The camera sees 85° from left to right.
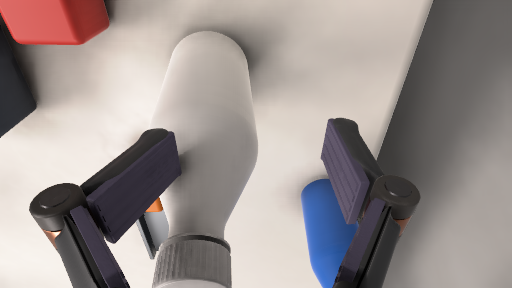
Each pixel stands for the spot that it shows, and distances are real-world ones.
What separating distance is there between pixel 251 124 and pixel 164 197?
2.57 inches

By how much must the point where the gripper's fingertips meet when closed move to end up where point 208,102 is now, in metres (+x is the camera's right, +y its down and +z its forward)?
(-0.019, -0.023, 0.020)

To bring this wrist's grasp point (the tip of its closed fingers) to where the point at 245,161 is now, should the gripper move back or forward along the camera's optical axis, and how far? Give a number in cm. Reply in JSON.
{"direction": "forward", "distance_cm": 2.0}

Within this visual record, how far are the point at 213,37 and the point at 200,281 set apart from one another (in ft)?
0.60

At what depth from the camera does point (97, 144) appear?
0.32m

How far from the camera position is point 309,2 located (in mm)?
231

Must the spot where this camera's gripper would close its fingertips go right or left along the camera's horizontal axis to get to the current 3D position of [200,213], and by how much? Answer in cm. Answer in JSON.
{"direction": "left", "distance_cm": 1.8}

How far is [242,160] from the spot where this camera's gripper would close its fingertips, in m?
0.02

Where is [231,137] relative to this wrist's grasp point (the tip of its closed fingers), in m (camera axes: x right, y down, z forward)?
(-0.006, -0.004, 0.015)

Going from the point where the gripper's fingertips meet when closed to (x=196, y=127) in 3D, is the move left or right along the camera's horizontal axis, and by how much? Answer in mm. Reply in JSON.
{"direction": "left", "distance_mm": 23}

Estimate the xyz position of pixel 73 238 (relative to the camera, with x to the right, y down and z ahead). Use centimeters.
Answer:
(-5.2, 2.7, 8.0)

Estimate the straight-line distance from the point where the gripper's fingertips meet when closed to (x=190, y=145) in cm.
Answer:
2.6

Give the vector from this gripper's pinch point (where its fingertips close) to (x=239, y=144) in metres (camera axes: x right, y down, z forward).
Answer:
(-0.001, 0.000, 0.018)

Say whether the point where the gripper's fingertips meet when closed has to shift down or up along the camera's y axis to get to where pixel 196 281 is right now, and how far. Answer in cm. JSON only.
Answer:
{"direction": "down", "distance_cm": 5.1}

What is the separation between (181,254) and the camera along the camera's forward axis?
110 millimetres

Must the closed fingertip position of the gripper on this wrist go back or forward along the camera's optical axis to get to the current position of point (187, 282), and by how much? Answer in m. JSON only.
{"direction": "back", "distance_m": 0.032}

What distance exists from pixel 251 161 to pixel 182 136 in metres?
0.04

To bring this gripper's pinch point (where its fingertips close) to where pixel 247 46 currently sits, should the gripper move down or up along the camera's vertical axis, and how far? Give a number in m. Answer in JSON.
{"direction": "up", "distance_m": 0.088}

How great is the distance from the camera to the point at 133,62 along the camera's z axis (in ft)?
0.86

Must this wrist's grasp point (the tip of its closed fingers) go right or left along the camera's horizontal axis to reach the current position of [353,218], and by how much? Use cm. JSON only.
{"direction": "right", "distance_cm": 4.6}
